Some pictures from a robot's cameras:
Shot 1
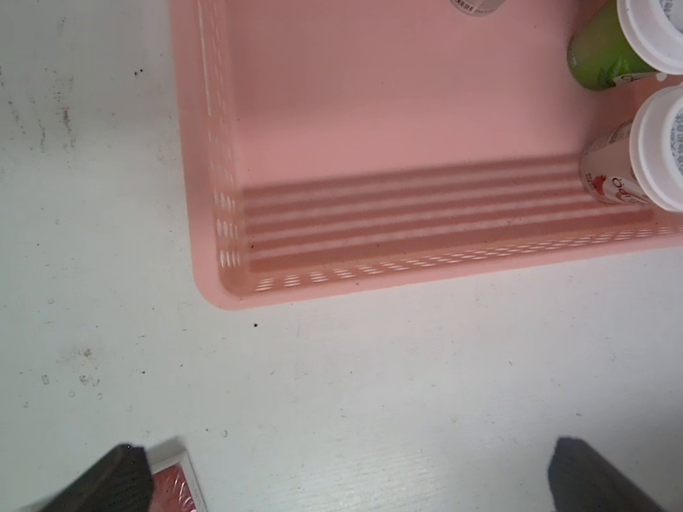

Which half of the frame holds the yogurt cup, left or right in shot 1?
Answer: Right
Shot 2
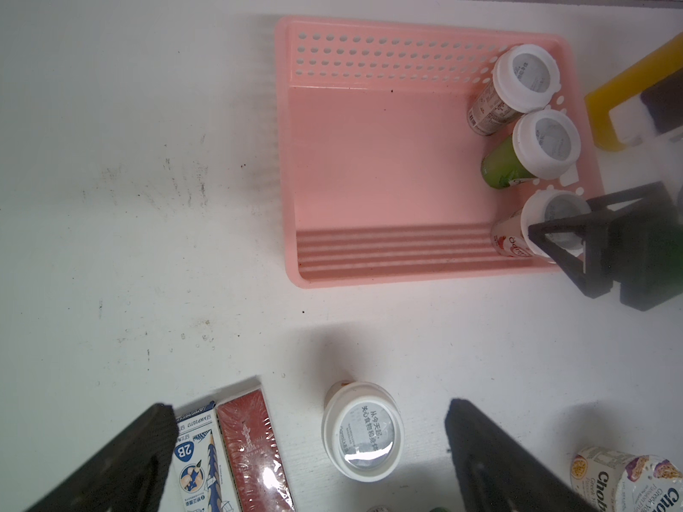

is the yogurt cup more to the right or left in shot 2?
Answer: Right
